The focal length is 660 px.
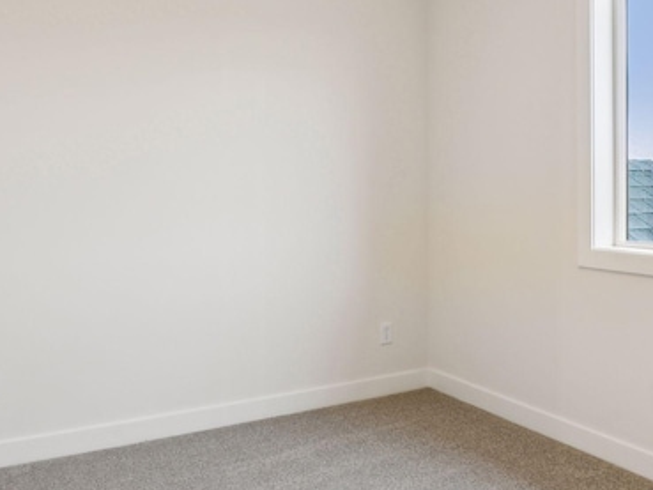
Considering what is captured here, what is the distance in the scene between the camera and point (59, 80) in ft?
9.24

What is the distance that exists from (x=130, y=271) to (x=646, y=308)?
2.22 metres

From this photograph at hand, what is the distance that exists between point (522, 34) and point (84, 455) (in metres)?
2.80

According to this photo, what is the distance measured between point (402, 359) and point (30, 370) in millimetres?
1985

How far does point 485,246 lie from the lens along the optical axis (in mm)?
3457

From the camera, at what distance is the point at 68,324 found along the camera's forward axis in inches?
115

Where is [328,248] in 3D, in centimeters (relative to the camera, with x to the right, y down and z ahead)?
(1, 2, 355)

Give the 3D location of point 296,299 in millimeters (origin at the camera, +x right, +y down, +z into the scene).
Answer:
(-159, 284, 3474)

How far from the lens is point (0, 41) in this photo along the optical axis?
2691mm

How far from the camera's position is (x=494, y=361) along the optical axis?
3.44 meters

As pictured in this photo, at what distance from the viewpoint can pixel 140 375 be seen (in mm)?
3084

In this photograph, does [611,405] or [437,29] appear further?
[437,29]

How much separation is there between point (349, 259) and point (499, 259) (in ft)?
2.62

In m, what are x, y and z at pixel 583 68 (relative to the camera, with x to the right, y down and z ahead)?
(1.12, -0.77, 2.83)

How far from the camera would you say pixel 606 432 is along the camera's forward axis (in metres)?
2.87

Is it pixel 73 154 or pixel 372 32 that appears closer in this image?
pixel 73 154

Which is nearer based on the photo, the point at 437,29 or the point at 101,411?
the point at 101,411

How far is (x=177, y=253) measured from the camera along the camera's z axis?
123 inches

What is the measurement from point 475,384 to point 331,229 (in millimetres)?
1131

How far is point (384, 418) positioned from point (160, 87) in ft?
6.48

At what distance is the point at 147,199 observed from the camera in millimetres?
3039
